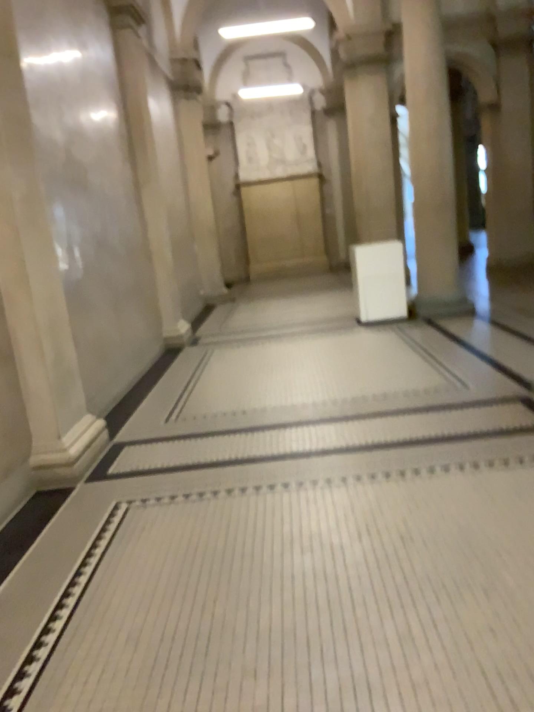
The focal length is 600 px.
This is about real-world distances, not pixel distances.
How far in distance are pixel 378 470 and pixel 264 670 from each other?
1603 mm

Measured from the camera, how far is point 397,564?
247 cm

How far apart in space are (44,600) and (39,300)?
1.84 meters

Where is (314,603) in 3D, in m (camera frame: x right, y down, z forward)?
(0.18, 0.95, 2.29)

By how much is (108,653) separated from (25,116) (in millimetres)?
3046

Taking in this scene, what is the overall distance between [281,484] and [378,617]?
4.21ft

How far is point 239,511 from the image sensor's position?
3121 millimetres

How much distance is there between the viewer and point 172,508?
3240 millimetres

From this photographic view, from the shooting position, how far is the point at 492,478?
10.3 feet

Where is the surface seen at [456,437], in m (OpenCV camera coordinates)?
(1.17, 0.52, 3.76)

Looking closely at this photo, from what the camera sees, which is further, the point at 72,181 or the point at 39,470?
the point at 72,181

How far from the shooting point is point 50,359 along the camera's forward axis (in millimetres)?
3756

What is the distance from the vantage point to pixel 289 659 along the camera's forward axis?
2020 mm

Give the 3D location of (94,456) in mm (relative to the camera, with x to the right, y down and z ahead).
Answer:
(-1205, 710, 4184)

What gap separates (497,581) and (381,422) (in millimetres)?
1944

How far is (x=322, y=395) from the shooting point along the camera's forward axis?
4938mm

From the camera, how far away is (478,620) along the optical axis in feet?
6.87

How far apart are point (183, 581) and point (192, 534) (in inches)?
15.9

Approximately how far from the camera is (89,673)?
2.07m
